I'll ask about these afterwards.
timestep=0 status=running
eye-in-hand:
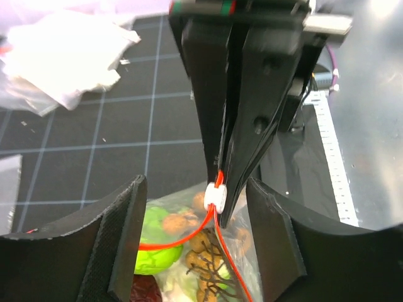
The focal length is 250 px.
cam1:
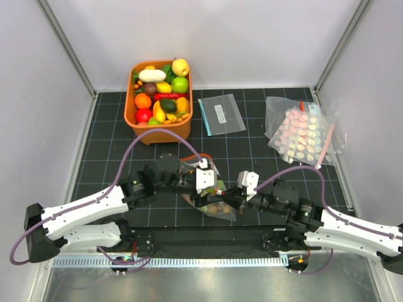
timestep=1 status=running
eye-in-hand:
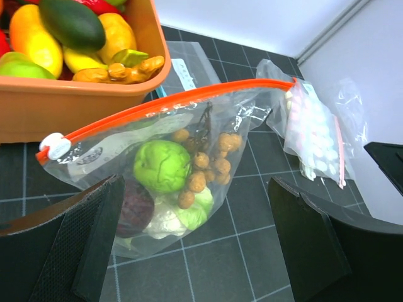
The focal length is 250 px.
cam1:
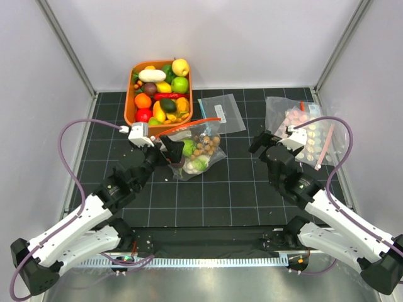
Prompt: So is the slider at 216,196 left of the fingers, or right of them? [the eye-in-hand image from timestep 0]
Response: Right.

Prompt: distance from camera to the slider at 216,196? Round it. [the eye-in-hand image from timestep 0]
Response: Close to 6 in.

